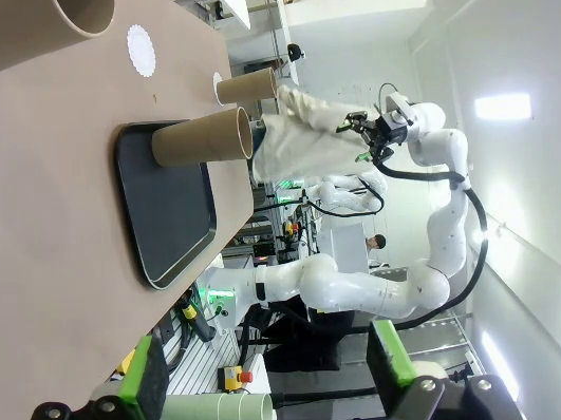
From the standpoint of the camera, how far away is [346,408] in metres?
3.523

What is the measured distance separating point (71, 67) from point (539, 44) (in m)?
2.917

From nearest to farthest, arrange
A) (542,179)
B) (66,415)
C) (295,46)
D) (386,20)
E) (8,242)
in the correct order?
(66,415) → (8,242) → (542,179) → (295,46) → (386,20)

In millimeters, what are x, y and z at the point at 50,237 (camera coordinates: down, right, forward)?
(32, -249, 364)

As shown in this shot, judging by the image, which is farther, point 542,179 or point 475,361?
point 475,361

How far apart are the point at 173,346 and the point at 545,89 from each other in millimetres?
2806

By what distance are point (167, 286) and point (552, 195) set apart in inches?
110.84

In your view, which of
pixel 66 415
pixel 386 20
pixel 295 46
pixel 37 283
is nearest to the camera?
pixel 66 415

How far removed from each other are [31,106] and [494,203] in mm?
3814

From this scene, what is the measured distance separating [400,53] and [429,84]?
696 mm

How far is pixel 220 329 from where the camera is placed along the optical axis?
44.52 inches

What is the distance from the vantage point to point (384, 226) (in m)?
5.187

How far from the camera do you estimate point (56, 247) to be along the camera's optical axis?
0.371 m

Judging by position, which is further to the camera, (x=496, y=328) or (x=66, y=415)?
(x=496, y=328)

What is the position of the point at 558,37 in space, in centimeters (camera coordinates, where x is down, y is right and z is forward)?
(-112.6, 186.5, 188.2)

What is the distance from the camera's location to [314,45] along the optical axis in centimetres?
466.3

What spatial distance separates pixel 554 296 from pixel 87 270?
10.106 ft

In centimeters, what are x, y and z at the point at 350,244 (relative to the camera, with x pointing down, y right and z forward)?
(24.3, 49.2, 267.0)

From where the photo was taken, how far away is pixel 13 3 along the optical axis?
0.599 feet

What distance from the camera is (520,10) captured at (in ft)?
7.342

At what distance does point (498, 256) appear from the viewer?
332.7cm

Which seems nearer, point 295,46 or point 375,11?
point 295,46

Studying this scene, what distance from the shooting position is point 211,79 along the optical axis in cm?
97.6
